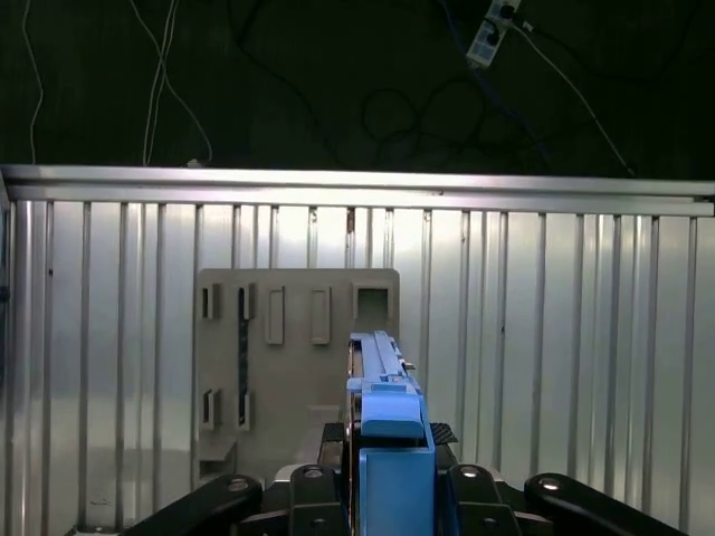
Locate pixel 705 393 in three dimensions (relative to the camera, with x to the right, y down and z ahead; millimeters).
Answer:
(372, 128, 464)

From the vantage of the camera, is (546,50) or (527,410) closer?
(527,410)

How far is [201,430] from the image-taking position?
46.1cm

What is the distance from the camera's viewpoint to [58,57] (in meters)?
1.319

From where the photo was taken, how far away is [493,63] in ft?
4.230

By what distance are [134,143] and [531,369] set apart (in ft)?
4.218

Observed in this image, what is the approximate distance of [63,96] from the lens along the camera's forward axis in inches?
51.81

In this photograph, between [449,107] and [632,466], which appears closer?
[632,466]

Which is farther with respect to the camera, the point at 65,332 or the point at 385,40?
the point at 385,40

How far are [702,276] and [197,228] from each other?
0.538 meters

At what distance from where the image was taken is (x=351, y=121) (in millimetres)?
1298

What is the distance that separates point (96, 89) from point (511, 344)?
1410 mm

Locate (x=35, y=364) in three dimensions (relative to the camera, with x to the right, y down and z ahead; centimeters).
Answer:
(-34.4, 9.9, 47.1)

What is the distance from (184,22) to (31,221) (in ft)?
3.613

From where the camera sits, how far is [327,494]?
101 millimetres

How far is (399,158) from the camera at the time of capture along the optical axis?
4.269 ft

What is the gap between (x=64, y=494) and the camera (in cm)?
47.3

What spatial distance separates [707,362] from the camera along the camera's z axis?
1.523 ft

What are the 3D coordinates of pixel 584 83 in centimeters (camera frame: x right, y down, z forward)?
(67.9, -56.1, 129.5)

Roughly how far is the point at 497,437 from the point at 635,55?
1.348 m

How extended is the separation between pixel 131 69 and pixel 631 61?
148.9 cm
